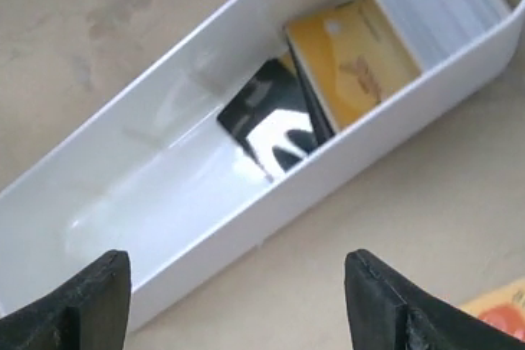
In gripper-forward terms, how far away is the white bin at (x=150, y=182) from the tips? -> 0.17 m
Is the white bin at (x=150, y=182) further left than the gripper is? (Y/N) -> Y
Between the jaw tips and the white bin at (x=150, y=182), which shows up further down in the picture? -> the jaw tips
